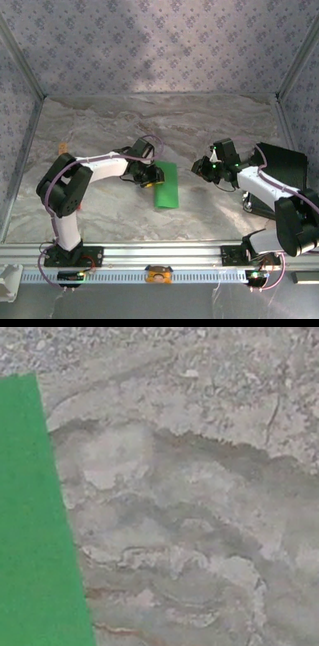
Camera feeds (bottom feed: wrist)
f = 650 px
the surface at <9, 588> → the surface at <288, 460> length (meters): 0.10
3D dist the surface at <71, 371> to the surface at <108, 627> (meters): 0.07
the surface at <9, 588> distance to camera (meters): 0.20
